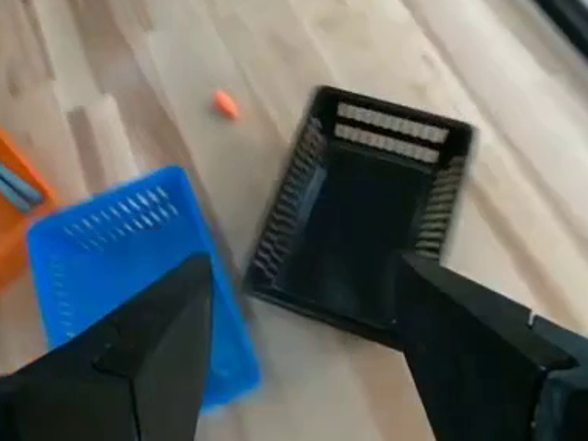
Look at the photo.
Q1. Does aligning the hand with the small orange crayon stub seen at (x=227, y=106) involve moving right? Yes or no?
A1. no

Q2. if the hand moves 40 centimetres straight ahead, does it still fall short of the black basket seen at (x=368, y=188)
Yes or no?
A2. no

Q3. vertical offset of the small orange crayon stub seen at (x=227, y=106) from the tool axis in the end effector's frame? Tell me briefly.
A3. Move 2.9 centimetres down.

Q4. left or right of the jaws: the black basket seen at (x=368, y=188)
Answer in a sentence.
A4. The black basket seen at (x=368, y=188) lies to the gripper's right.

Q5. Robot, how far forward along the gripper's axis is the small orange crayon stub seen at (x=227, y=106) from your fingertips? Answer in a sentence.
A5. Counting only the direction the gripper points, the small orange crayon stub seen at (x=227, y=106) is ahead of the jaw tips by 31.5 centimetres.

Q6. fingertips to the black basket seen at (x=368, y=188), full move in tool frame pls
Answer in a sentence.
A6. The gripper should go 6.9 centimetres right, 8.0 centimetres down and 25.9 centimetres forward.

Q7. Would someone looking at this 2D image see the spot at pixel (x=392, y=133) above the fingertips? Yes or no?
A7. Yes.

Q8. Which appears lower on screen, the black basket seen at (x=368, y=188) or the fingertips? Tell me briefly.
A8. The fingertips are lower in the picture.

